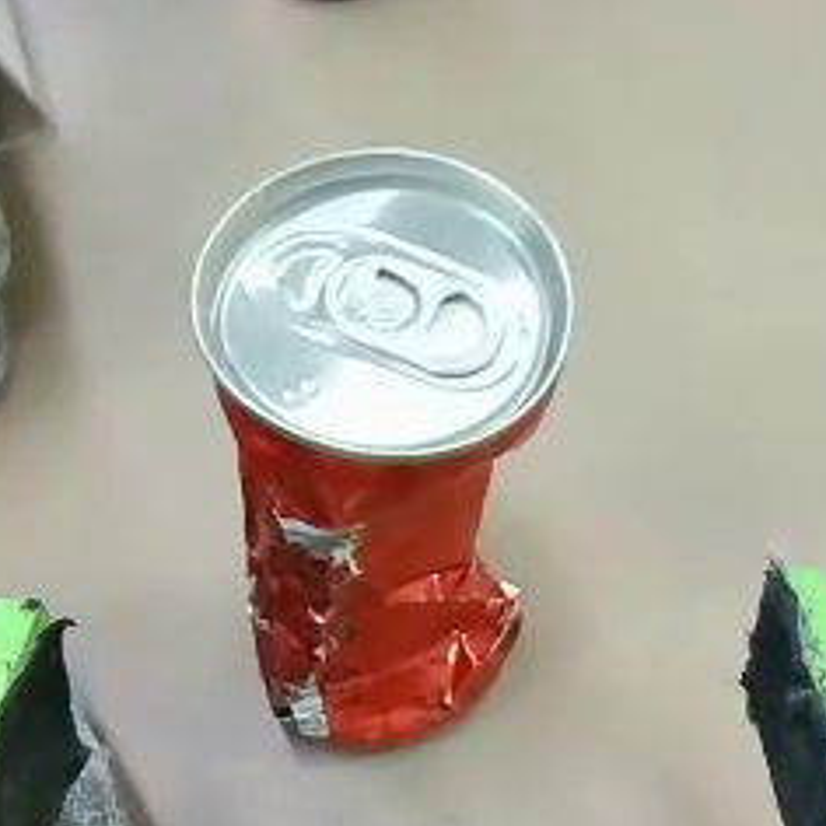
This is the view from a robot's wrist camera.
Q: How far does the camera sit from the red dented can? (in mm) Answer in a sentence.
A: The depth of the red dented can is 172 mm.
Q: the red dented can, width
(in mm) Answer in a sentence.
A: The breadth of the red dented can is about 42 mm.
